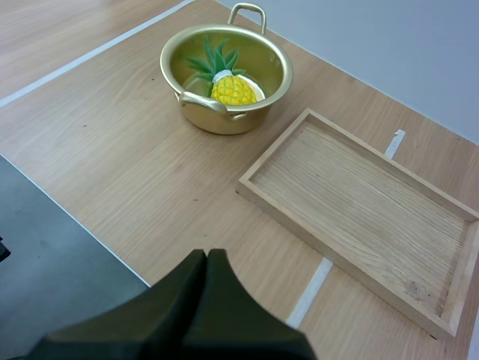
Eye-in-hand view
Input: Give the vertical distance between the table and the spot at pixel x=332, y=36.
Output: Its height is 0.043 metres.
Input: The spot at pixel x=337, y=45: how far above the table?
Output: Its height is 0.033 metres.
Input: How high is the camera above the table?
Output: The camera is at 0.309 metres.
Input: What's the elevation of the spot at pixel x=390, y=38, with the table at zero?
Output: It's 0.080 metres up.
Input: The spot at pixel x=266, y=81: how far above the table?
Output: It's 0.023 metres up.
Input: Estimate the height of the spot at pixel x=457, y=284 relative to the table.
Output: Its height is 0.019 metres.
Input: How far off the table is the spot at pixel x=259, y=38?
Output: Its height is 0.069 metres.
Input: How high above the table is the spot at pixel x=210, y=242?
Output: Its height is 0.000 metres.
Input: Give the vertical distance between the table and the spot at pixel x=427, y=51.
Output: Its height is 0.087 metres.
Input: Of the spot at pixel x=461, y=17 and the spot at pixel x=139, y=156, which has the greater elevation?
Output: The spot at pixel x=461, y=17 is higher.
